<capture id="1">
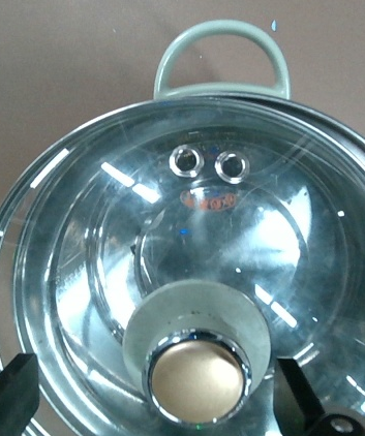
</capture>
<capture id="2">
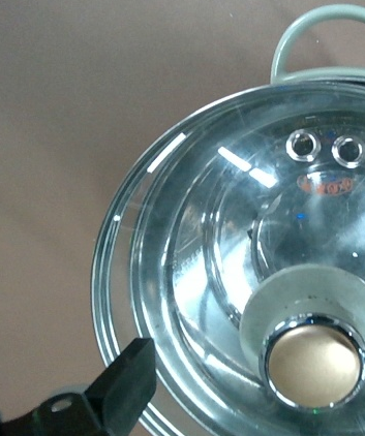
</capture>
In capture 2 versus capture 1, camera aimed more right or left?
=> left
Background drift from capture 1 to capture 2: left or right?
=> right
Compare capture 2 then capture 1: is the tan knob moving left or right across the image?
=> left
